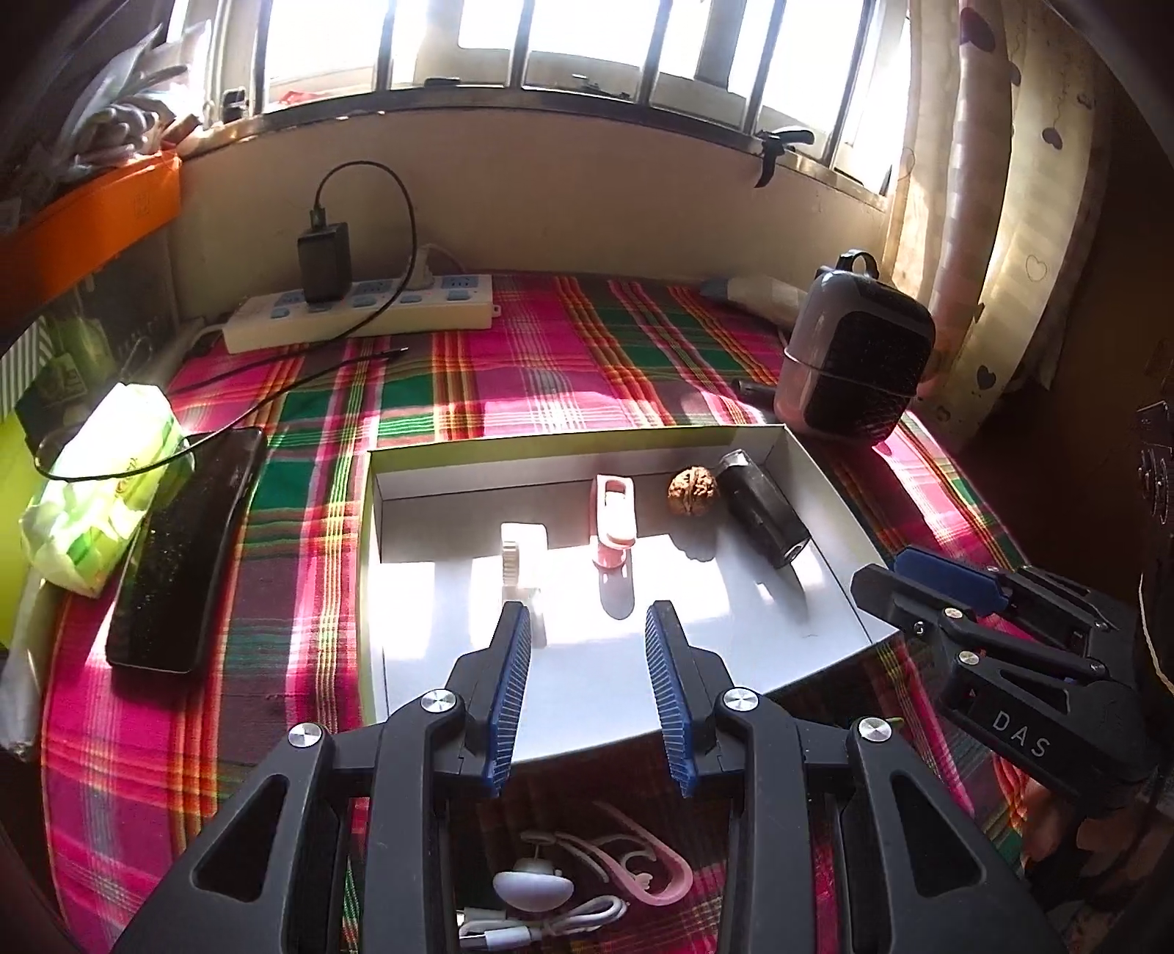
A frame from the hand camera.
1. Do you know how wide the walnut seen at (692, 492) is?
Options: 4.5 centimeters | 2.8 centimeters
2.8 centimeters
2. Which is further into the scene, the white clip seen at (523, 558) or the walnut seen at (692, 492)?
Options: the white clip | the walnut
the walnut
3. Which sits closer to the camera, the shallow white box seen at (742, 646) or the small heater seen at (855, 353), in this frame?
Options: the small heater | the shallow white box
the shallow white box
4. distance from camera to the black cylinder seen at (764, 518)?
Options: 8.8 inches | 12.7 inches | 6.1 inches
8.8 inches
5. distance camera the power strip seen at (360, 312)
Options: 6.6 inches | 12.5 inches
12.5 inches
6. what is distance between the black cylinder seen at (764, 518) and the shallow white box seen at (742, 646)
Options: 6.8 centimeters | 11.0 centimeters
6.8 centimeters
